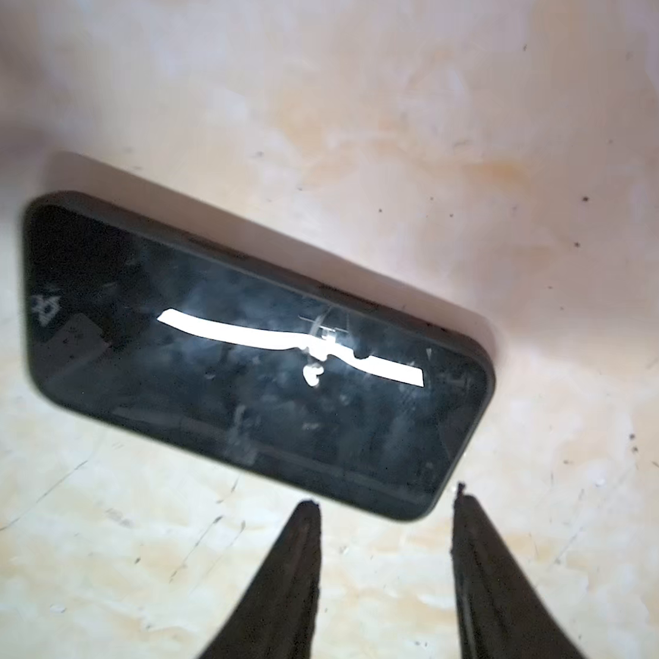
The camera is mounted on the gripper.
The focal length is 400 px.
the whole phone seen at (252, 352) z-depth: 13.2 cm
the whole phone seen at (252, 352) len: 15.5 cm
